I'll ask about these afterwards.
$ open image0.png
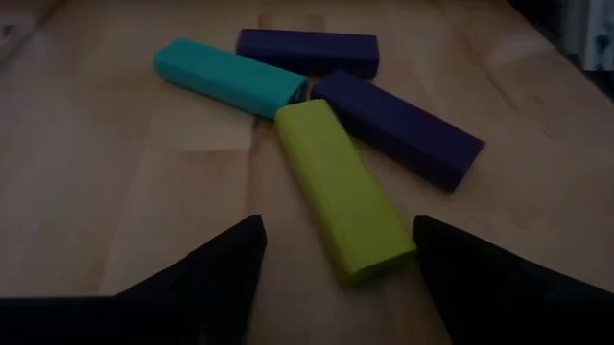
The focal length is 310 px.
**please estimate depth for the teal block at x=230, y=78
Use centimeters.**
Roughly 14.2 cm

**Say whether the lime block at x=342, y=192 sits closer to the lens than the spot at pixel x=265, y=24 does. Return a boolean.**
True

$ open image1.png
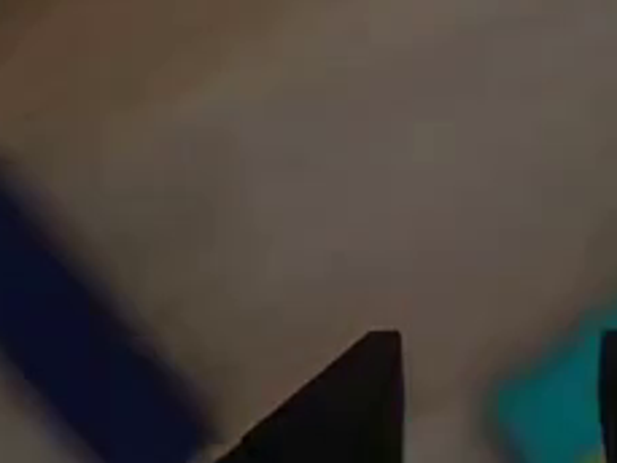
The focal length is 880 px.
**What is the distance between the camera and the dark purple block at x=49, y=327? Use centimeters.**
Roughly 19.8 cm

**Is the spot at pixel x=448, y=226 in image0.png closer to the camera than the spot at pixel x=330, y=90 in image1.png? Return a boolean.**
True

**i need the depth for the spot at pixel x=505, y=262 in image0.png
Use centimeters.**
Roughly 7.0 cm

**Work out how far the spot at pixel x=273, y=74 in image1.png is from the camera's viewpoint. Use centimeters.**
Roughly 20.9 cm

